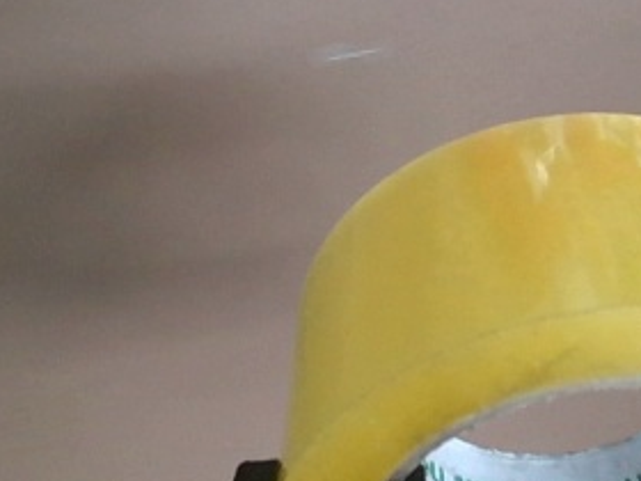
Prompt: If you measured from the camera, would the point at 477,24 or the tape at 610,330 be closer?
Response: tape at 610,330

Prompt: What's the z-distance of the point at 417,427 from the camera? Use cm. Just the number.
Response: 13

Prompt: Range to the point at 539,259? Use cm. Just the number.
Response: 12

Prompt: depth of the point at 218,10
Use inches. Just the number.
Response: 15

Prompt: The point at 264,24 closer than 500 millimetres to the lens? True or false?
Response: true

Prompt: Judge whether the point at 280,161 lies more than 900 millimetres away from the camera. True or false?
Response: false

